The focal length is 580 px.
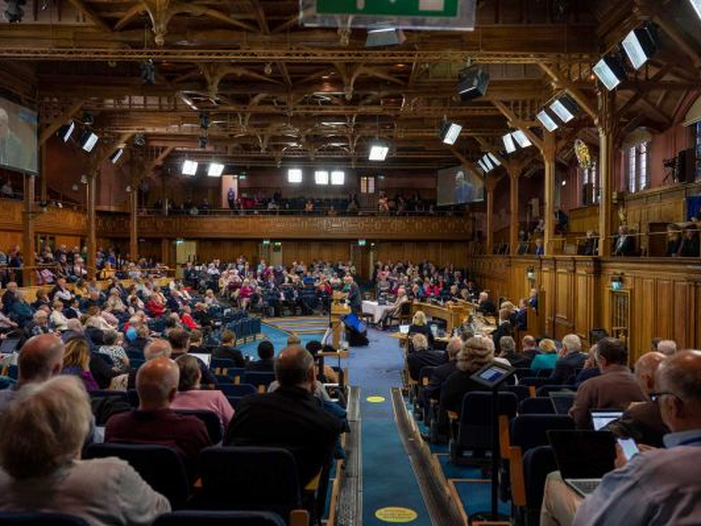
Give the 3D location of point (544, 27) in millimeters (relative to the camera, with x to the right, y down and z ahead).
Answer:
(3892, -4722, 11634)

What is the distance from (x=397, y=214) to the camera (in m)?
28.8

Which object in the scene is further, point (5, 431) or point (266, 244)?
point (266, 244)

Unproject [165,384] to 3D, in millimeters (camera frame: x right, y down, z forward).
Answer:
(-1021, 669, 3246)

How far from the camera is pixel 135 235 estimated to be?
26.1 meters

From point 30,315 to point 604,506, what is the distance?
13.1 m

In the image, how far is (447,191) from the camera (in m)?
28.1

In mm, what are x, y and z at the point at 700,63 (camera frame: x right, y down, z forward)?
(5555, -3159, 9182)

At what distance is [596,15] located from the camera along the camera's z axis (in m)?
11.6

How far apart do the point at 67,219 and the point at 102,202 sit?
12.0 ft

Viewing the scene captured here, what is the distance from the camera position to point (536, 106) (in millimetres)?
16438

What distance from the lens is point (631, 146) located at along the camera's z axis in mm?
18667

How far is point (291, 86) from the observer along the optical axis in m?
16.1

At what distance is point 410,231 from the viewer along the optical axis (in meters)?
28.7

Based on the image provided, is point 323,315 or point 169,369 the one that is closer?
point 169,369

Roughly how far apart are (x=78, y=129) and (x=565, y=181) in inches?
787

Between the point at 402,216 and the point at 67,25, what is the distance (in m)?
18.8

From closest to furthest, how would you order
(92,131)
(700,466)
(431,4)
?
(700,466) < (431,4) < (92,131)

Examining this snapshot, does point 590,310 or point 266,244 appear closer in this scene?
point 590,310

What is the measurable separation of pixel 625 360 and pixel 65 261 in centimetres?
1948

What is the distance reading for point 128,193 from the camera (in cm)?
2943

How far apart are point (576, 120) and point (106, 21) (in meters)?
12.0

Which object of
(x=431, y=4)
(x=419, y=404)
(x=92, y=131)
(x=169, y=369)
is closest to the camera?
(x=169, y=369)
